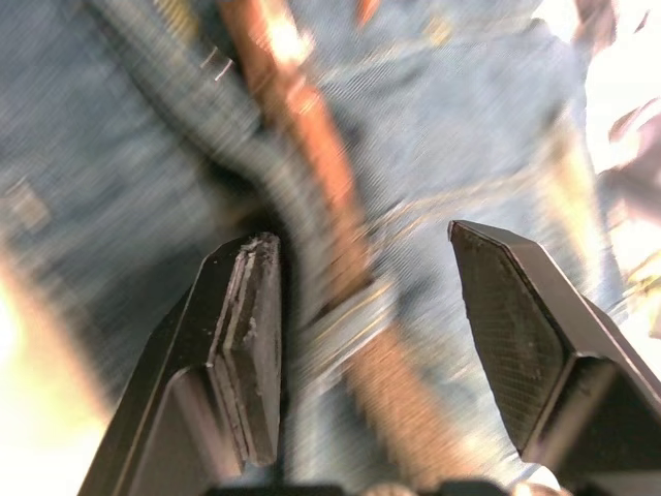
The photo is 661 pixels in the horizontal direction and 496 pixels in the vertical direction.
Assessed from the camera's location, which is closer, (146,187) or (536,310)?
(536,310)

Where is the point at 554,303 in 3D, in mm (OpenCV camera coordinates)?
(36, 9, 65)

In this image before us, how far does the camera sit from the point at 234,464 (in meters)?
0.070

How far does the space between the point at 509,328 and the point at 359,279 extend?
0.121 ft

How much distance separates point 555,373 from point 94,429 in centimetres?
9.4

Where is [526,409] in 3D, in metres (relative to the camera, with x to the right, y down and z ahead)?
(0.035, 0.029, 0.071)

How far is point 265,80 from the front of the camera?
0.092 m

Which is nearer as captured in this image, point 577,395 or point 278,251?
point 577,395

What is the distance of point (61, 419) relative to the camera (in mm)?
87

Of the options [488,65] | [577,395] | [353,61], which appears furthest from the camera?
[488,65]

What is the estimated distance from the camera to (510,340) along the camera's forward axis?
73mm

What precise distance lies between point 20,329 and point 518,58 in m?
0.229

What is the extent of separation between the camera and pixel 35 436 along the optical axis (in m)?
0.085

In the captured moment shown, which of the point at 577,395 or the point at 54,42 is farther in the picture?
the point at 54,42

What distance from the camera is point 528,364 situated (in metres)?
0.069

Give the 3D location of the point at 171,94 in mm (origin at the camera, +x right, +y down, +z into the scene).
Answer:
(-36, -35, 92)

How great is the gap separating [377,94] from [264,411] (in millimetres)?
104

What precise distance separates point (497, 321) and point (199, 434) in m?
0.057

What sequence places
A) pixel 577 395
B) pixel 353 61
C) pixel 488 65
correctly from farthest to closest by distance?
pixel 488 65, pixel 353 61, pixel 577 395

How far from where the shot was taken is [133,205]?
0.308ft

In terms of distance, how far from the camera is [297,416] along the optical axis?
0.312 feet

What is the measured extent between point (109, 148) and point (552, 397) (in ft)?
0.337

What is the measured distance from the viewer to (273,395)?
0.073 meters
